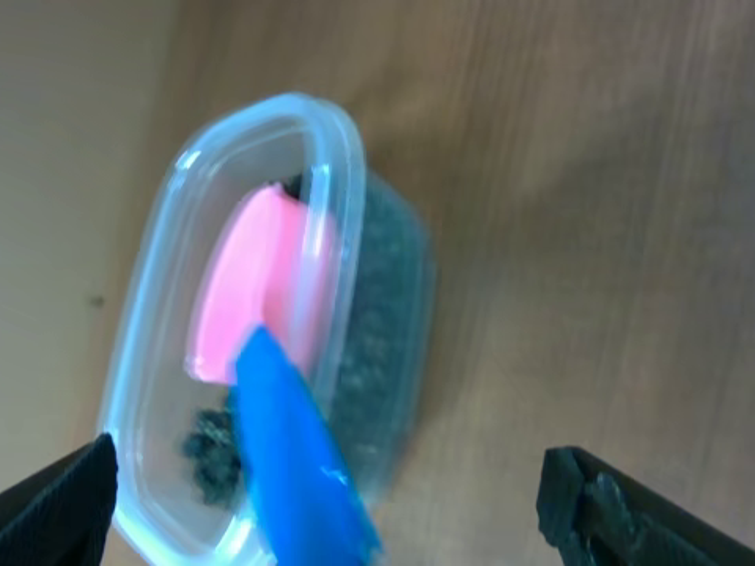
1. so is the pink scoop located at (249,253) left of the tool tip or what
yes
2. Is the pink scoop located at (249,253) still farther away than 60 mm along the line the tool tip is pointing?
yes
